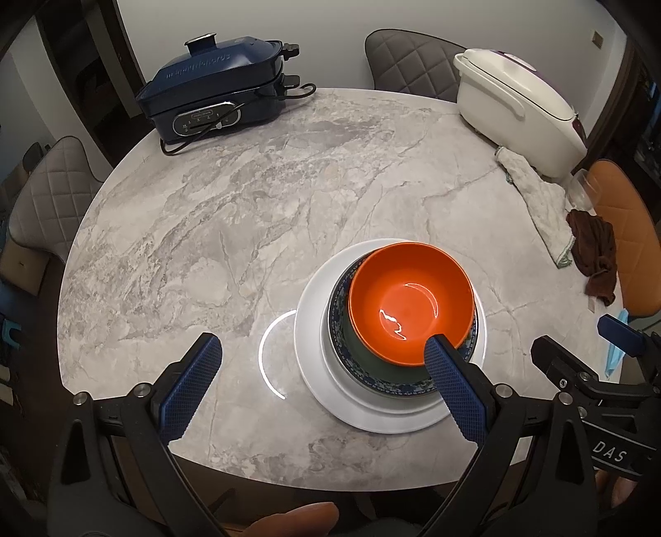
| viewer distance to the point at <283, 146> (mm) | 435 |
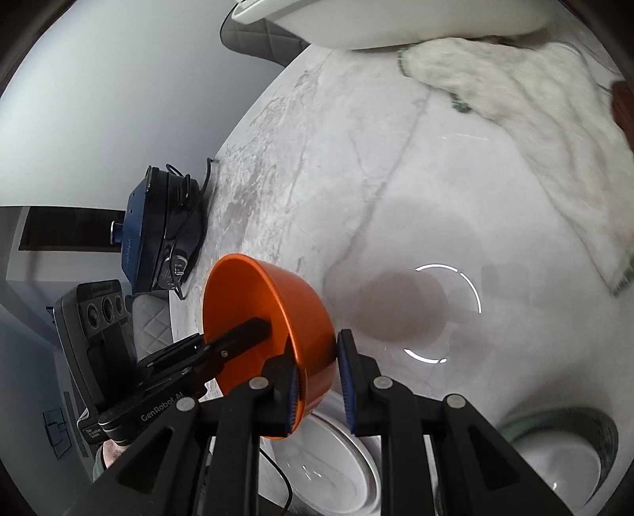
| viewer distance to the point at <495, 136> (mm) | 130 |
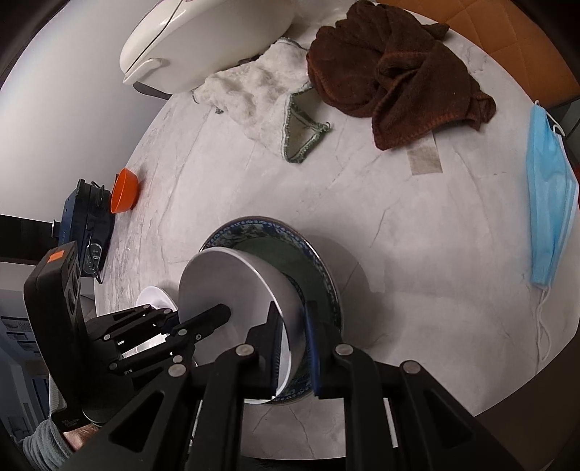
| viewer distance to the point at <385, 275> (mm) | 158 |
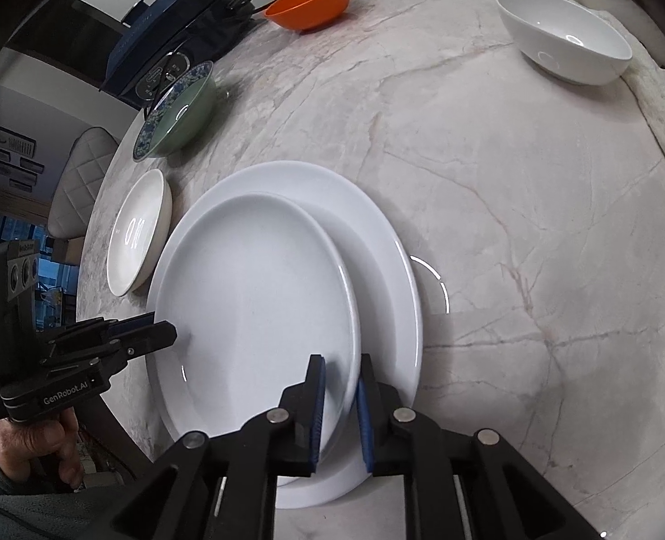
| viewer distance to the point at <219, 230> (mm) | 173 |
